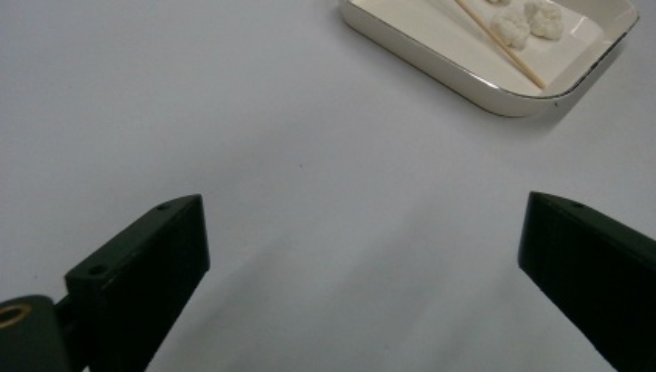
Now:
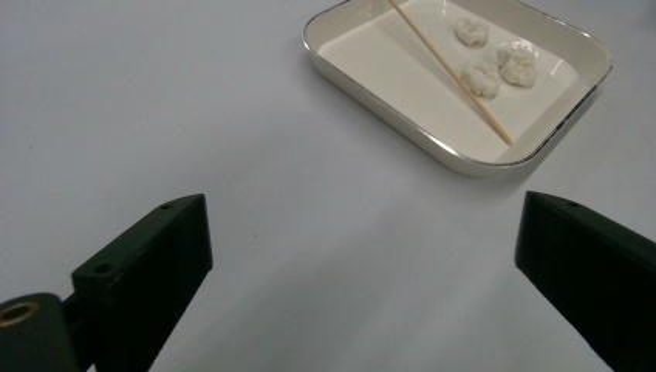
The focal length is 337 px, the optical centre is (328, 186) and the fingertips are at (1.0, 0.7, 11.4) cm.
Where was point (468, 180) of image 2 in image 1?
[506, 120]
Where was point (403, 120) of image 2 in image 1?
[441, 59]
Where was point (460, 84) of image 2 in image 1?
[490, 34]
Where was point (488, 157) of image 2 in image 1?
[526, 92]
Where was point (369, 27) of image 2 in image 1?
out of view
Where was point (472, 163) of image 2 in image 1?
[512, 96]
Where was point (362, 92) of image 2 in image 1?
[399, 35]
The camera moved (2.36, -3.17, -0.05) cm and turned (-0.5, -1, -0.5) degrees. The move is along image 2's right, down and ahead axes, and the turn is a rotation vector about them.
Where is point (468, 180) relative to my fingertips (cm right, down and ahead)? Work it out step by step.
Same point in image 1: (506, 120)
Lens distortion: small
With the camera's turn undone = (506, 120) rotated by (0.5, 1, 0.5) degrees = (515, 118)
Shift in y = 118 - 180 = -62 px
Pixels from centre = 118 - 186 = -68 px
Depth = (focal length * move down - pixels from centre * move ahead) / shift = (337 * (-3.17) - (-68) * (-0.05)) / (-62) = (-1068.29 - 3.4) / (-62) = -1071.69 / (-62) = 17.3 cm
Right of the camera = (x - centre x) * depth / focal length = (468 - 328) * 17.3 / 337 = 7.2 cm
Down from the camera = (y - centre y) * depth / focal length = (180 - 186) * 17.3 / 337 = -0.3 cm
Offset = (right, down, depth) - fingertips = (7.2, -0.3, 17.3) - (1.0, 0.7, 11.4) = (6.2, -1.0, 5.9) cm
Between the fingers? no
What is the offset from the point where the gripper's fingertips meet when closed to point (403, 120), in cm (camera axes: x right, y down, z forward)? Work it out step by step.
Same point in image 1: (441, 59)
Lens distortion: small
With the camera's turn undone = (441, 59) rotated by (0.5, 1, 0.5) degrees = (449, 56)
Shift in y = 56 - 120 = -64 px
Pixels from centre = 56 - 186 = -130 px
Depth = (focal length * move down - pixels from centre * move ahead) / shift = (337 * (-3.17) - (-130) * (-0.05)) / (-64) = (-1068.29 - 6.5) / (-64) = -1074.79 / (-64) = 16.8 cm
Right of the camera = (x - centre x) * depth / focal length = (403 - 328) * 16.8 / 337 = 3.7 cm
Down from the camera = (y - centre y) * depth / focal length = (120 - 186) * 16.8 / 337 = -3.3 cm
Offset = (right, down, depth) - fingertips = (3.7, -3.3, 16.8) - (1.0, 0.7, 11.4) = (2.7, -4.0, 5.4) cm
Between the fingers? no
